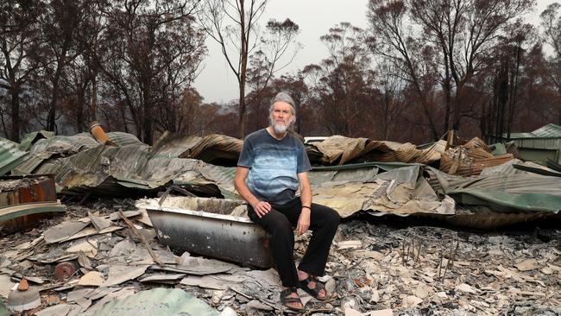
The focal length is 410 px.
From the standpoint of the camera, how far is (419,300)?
3170 mm

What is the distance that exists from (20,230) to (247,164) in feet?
10.5

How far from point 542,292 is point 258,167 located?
2616mm

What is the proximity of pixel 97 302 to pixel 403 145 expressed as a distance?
6408mm

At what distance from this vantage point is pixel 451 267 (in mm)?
3920

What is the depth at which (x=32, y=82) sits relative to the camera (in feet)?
78.1

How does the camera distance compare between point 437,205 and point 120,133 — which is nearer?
point 437,205

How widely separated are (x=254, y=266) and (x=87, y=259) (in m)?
1.52

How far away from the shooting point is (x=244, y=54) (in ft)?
53.8

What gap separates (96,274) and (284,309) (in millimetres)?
1601

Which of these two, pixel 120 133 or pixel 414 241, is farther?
pixel 120 133

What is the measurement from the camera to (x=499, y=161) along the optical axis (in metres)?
7.22

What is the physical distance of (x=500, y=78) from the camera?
49.5 ft

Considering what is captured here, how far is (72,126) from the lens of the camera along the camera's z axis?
84.7 feet

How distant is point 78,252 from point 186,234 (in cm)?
104

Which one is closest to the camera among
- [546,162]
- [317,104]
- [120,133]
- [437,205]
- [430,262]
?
[430,262]

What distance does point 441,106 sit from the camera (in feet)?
100

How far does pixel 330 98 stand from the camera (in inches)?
1387

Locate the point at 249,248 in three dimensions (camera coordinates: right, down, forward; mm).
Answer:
(-253, 746, 3398)

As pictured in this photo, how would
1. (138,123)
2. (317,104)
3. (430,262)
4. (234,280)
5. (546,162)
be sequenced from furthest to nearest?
(317,104) > (138,123) > (546,162) > (430,262) > (234,280)

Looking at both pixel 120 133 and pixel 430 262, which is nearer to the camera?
pixel 430 262

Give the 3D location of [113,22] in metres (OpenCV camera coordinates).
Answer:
(-7.48, -6.05, 18.42)

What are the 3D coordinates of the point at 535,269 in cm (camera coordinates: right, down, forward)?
(247, 108, 397)
